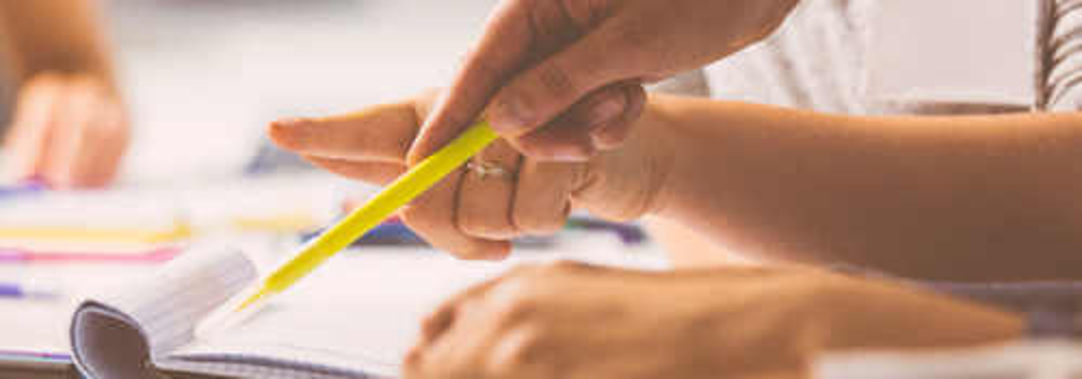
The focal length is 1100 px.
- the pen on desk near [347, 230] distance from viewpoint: 434 millimeters
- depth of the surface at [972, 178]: 551 millimeters
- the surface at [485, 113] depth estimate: 499 millimeters
